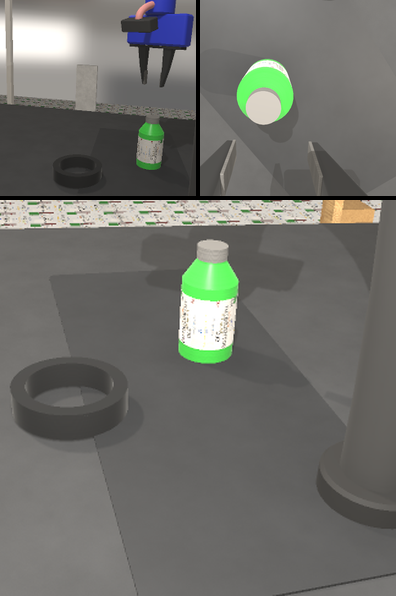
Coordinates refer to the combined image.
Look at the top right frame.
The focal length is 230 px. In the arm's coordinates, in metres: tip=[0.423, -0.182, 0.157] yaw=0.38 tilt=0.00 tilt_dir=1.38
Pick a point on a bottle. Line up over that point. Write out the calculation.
Bottle: at (265, 92)
Where the gripper would land: (272, 108)
Gap right in the image ~ -0.006 m
Gap up in the image ~ 0.014 m
Image right, in the arm's axes = (cos(yaw), sin(yaw)) = (cos(0.38), sin(0.38)) = (0.929, 0.371)
Image up, in the arm's axes = (-sin(yaw), cos(yaw)) = (-0.371, 0.929)
Move = gap right * image right + gap up * image up = -0.006 * (0.929, 0.371) + 0.014 * (-0.371, 0.929) = (-0.011, 0.011) m
Goal = tip + move = (0.423, -0.182) + (-0.011, 0.011) = (0.412, -0.171) m
Length of the move = sqrt((-0.011)**2 + 0.011**2) = 0.016 m
Lined up before moving (within 0.02 m)? 0.016 < 0.02, so yes
